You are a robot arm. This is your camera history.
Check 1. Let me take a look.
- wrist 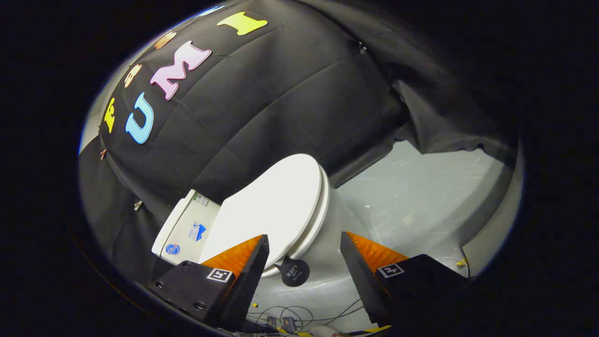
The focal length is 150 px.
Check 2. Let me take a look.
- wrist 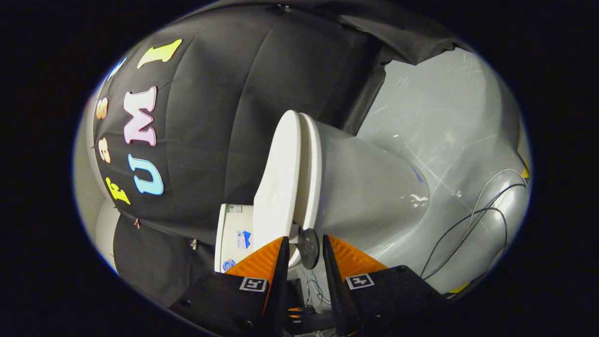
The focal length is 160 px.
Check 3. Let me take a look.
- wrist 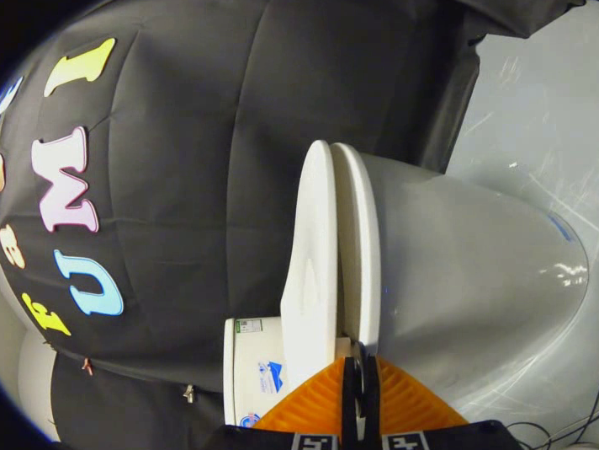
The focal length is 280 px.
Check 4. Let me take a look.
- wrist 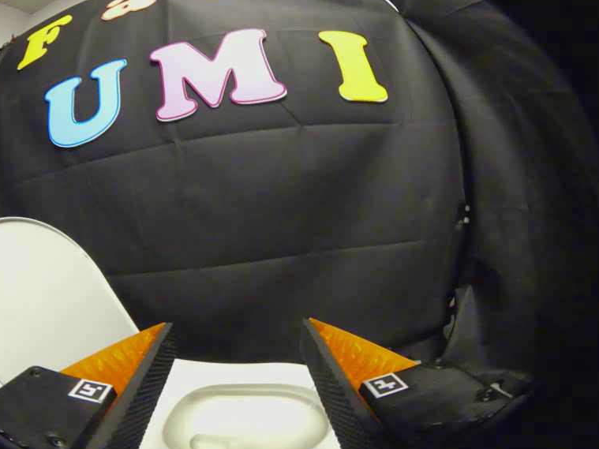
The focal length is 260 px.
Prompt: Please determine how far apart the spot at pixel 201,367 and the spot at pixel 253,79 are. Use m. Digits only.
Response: 0.816

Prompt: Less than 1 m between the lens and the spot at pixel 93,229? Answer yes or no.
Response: yes

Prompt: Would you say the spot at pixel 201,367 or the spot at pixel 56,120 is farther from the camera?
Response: spot at pixel 56,120

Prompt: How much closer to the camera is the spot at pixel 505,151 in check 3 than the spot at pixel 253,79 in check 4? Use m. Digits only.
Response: 0.175

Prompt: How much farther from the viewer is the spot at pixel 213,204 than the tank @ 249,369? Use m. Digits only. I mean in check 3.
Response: 0.238

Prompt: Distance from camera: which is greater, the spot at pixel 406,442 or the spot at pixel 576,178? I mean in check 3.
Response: spot at pixel 576,178

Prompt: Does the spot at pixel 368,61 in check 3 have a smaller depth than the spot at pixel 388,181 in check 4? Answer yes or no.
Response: yes

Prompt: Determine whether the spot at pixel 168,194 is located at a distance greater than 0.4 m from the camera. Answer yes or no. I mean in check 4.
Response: yes

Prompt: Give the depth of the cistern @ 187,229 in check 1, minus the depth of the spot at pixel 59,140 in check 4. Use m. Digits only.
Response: -0.123

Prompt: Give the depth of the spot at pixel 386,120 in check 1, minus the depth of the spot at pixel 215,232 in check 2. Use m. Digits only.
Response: -0.365

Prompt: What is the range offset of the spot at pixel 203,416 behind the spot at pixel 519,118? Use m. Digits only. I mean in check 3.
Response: 0.636

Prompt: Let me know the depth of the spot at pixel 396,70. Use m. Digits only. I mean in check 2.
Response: 0.480

